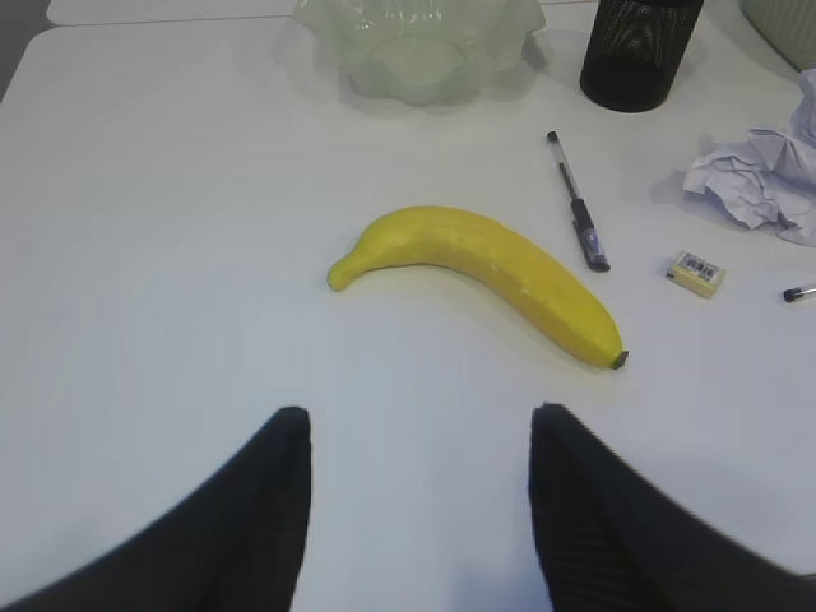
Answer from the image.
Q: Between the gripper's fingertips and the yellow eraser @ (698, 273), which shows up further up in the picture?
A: the yellow eraser @ (698, 273)
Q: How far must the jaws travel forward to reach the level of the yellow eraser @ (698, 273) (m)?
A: 0.302m
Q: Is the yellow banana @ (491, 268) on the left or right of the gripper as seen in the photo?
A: right
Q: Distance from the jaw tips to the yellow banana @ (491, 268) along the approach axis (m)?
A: 0.284m
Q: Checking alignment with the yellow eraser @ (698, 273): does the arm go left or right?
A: right
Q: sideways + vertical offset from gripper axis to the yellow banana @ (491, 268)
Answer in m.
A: right 0.050m / down 0.063m
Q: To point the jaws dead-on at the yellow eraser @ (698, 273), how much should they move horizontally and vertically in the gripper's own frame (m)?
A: right 0.192m / down 0.073m
